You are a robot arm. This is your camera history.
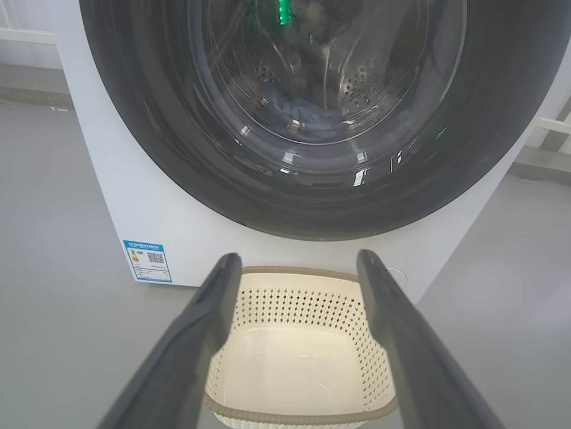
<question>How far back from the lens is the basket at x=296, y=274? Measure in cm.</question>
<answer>48.5 centimeters, roughly.</answer>
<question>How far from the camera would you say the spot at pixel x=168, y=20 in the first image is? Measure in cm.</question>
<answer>Its depth is about 29.4 centimeters.</answer>
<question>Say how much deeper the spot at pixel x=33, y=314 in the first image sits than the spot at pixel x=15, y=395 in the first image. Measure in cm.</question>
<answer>by 9.7 centimeters</answer>
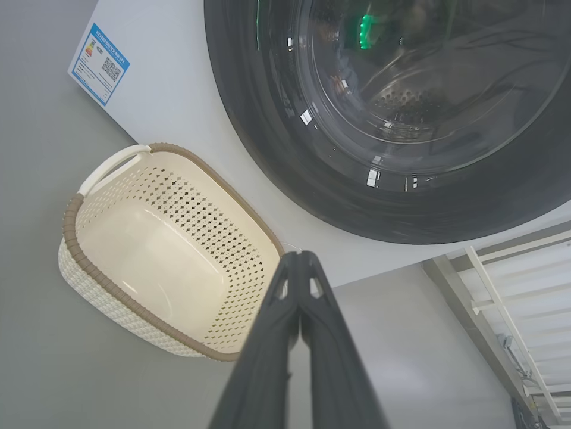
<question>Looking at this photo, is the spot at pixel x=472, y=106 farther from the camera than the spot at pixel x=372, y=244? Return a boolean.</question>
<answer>false</answer>
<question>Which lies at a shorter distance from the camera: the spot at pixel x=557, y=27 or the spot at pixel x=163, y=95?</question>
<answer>The spot at pixel x=557, y=27 is closer.</answer>
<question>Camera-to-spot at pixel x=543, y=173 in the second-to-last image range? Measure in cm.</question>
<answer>Around 114.9 centimeters.</answer>
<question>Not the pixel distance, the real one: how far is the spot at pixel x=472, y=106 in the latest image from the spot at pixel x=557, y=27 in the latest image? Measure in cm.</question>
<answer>roughly 10.0 centimeters</answer>
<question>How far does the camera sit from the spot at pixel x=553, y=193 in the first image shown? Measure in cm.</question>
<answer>The spot at pixel x=553, y=193 in the first image shown sits about 108.9 centimeters away.</answer>
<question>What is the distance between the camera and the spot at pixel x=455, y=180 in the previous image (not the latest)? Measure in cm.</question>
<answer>34.2 centimeters or so.</answer>
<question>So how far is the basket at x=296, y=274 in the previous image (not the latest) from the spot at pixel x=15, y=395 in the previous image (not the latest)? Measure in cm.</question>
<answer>Approximately 44.3 centimeters.</answer>
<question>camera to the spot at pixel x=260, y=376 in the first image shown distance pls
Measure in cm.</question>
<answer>Roughly 48.0 centimeters.</answer>
